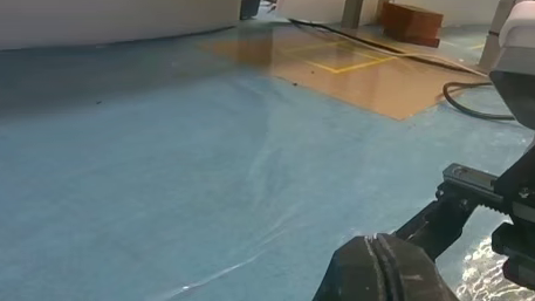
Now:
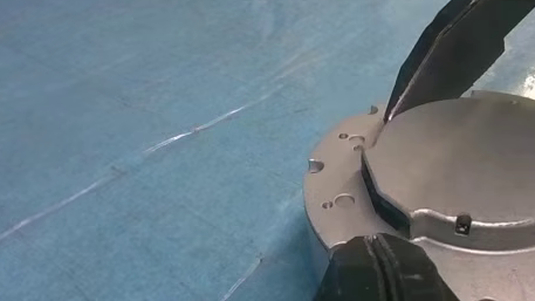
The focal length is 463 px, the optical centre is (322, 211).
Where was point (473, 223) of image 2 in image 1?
out of view
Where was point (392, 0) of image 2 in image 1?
[364, 174]
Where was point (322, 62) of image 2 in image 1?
[300, 230]
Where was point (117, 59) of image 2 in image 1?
[134, 215]
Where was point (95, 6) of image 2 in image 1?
[121, 163]
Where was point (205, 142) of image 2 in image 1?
[199, 297]
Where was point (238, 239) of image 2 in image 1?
out of view
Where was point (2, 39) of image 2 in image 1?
[43, 189]
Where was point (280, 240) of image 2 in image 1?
out of view
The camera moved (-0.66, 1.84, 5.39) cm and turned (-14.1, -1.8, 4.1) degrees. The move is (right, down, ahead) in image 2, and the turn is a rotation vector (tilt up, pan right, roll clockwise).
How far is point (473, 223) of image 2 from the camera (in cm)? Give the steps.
Same point in image 1: out of view, so can't triangulate
Depth ≈ 10.5 cm
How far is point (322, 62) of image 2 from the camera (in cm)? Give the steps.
Same point in image 1: (300, 230)
Lens distortion: small
Corrected for the turn = (300, 230) rotated by (14.1, 1.8, -4.1) degrees = (312, 116)
Parallax in y = 116 − 62 = 54 px
Pixels from centre = 116 − 211 = -95 px
Depth = (focal length × move down − pixels from centre × move ahead) / parallax = (463 × 1.84 − (-95) × 5.39) / 54 = (851.92 − (-512.05)) / 54 = 1363.97 / 54 = 25.3 cm
